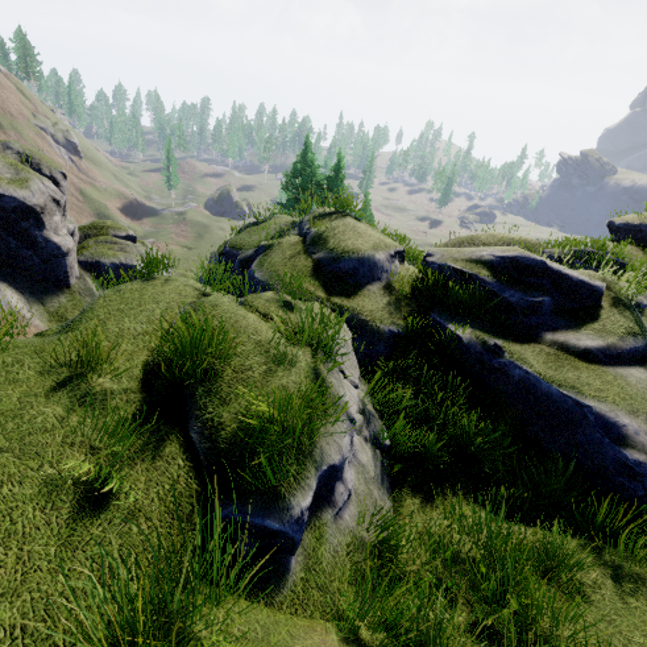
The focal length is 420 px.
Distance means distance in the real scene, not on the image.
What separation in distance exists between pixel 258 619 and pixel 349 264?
23.3 ft

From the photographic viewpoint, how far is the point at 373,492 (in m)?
6.02

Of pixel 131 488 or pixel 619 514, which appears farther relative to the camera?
pixel 619 514

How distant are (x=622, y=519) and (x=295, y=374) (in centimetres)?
524

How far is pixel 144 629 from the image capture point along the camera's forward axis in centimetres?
261

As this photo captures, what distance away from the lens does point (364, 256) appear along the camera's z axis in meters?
9.38

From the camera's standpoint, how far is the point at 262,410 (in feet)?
14.2

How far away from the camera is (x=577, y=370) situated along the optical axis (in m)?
7.38

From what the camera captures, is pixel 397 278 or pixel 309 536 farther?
pixel 397 278

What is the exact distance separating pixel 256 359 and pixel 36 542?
2.89 meters

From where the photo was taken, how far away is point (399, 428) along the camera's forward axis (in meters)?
6.98

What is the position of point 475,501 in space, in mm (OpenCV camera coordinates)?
(2355, 2803, 6708)

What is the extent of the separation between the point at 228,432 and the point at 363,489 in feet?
8.02

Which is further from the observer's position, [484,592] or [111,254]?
[111,254]

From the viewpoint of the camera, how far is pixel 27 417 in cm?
366

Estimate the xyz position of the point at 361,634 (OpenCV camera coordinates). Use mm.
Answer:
(346, 2908, 3875)

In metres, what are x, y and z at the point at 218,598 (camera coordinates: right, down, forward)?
(-0.84, 2.19, 3.22)

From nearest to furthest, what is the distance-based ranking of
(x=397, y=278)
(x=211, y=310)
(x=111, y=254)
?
(x=211, y=310)
(x=397, y=278)
(x=111, y=254)

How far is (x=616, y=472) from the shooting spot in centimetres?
641

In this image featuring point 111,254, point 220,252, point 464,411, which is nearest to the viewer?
point 464,411

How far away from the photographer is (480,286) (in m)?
9.21

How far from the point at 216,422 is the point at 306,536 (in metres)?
1.50

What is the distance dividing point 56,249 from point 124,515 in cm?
1633
